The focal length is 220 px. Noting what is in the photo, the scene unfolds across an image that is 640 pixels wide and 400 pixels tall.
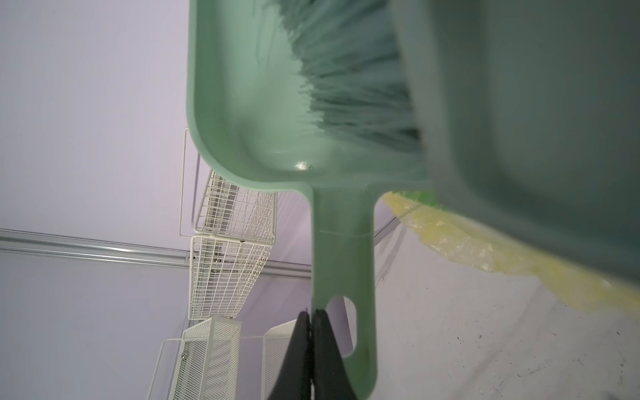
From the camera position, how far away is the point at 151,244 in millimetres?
534

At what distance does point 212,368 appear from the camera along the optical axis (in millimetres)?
357

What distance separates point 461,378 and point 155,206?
592mm

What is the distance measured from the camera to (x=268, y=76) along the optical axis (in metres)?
0.126

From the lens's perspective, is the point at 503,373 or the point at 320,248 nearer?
the point at 320,248

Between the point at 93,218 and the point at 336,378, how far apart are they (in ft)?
1.932

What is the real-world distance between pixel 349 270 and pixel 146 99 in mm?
344

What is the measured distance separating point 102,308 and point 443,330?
0.653 metres

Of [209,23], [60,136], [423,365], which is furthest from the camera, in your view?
[423,365]

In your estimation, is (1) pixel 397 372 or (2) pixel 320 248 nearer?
(2) pixel 320 248

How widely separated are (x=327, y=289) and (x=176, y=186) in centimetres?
41.1

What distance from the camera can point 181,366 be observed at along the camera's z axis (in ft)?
1.434

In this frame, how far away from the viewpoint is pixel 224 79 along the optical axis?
122 mm

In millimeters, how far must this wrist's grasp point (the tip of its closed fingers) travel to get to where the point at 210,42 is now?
137

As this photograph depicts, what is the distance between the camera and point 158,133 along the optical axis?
13.01 inches

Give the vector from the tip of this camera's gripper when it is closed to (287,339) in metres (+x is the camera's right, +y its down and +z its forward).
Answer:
(-0.062, 0.265, 0.440)

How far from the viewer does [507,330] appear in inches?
11.83

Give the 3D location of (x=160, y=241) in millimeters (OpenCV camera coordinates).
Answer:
(-360, 97, 528)

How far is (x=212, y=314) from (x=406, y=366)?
0.374m

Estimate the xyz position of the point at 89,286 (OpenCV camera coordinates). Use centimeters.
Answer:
(-46.9, 17.3, 46.9)

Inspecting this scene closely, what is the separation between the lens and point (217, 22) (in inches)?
4.69

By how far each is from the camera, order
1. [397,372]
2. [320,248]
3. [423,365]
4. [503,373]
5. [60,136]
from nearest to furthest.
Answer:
[320,248] → [503,373] → [60,136] → [423,365] → [397,372]

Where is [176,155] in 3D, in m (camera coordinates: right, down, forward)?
(-0.220, -0.063, 0.360)

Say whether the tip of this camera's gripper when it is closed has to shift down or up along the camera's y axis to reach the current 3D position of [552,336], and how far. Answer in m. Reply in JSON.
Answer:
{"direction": "down", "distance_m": 0.100}

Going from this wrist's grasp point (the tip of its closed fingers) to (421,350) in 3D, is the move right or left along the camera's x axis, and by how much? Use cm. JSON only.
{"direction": "right", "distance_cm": 19.6}

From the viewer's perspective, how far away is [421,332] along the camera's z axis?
414 millimetres

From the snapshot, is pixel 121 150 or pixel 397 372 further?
pixel 397 372
